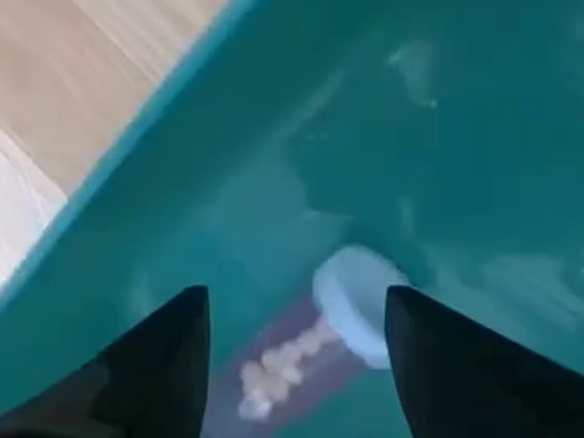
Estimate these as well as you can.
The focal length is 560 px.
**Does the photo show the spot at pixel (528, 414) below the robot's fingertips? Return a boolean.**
True

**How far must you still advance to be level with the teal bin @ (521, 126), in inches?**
Around 0.7 in

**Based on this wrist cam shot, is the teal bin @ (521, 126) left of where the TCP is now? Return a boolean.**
False

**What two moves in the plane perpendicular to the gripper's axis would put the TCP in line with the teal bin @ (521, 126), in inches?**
Right by 1.8 in, up by 1.3 in

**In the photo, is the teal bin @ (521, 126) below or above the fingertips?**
Above

